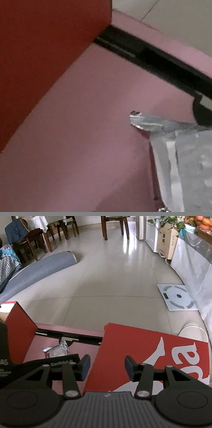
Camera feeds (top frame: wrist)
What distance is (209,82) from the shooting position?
0.186m

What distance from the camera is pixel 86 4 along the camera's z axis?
0.176 metres

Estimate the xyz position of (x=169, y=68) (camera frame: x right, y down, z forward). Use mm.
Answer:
(47, -29, 198)

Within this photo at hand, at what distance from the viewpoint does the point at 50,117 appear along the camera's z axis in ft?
0.593

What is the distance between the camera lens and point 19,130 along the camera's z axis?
0.179m

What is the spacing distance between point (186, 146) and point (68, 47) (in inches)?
4.24

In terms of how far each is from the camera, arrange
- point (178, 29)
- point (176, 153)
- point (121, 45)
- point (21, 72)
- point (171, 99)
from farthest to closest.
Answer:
point (178, 29)
point (121, 45)
point (171, 99)
point (21, 72)
point (176, 153)

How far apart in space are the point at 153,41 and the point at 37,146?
0.116m

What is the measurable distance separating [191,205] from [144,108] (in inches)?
3.02

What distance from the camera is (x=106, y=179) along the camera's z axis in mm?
159

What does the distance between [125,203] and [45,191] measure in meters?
0.051

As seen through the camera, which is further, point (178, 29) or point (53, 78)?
point (178, 29)

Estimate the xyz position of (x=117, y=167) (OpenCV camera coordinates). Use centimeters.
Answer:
(0.6, 3.8, 16.2)

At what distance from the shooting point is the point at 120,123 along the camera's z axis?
175 millimetres

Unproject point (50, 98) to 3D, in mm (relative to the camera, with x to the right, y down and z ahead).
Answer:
(-40, -6, 187)

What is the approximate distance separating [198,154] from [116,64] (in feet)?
0.309

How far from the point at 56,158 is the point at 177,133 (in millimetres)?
78

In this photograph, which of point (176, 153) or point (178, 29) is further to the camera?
point (178, 29)

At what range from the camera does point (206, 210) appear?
11.8 centimetres

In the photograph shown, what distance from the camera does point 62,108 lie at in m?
0.183

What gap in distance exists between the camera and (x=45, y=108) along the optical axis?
184mm

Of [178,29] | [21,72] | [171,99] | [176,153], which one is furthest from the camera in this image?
[178,29]
